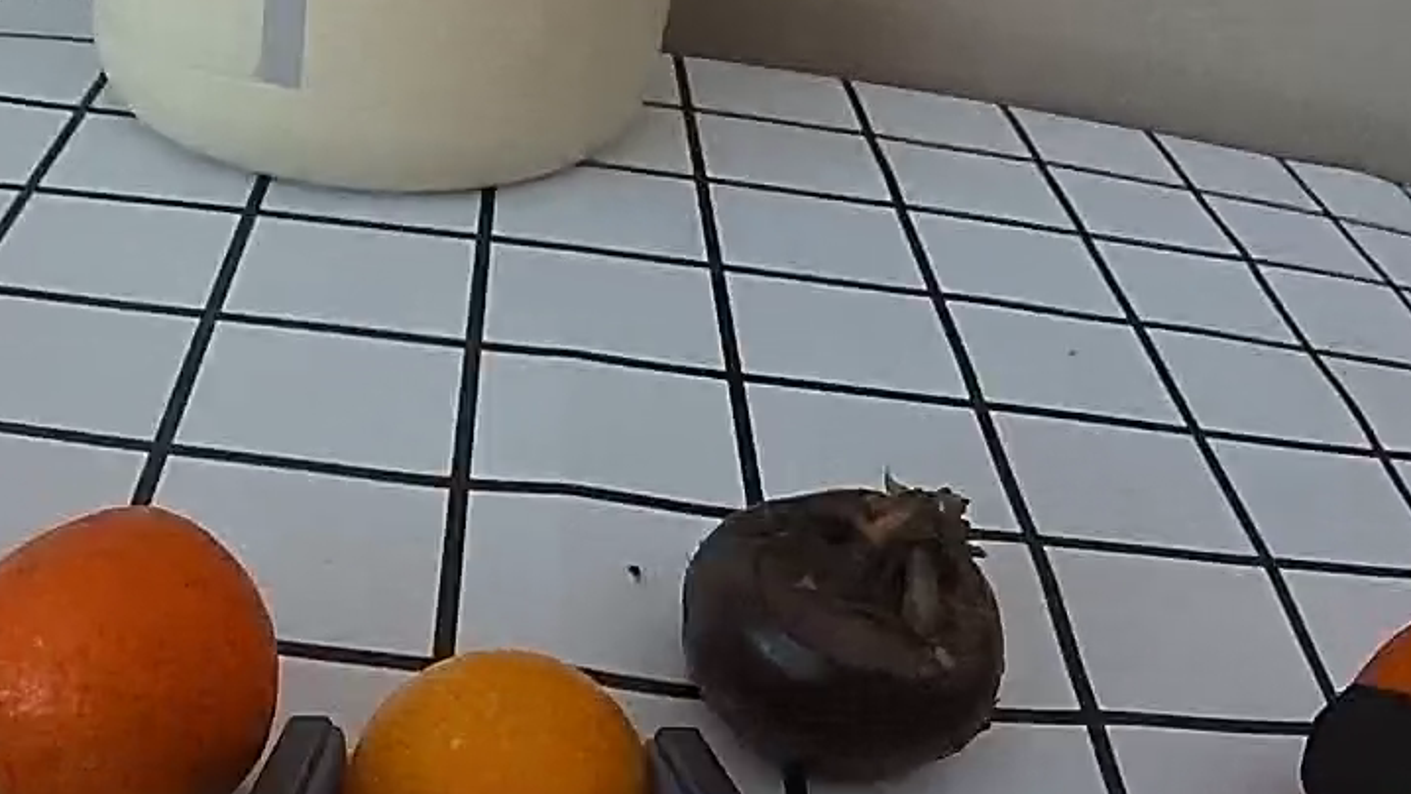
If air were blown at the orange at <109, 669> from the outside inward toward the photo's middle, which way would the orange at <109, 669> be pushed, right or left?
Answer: right
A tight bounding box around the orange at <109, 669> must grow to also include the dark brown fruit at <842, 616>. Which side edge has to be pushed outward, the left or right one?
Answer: right
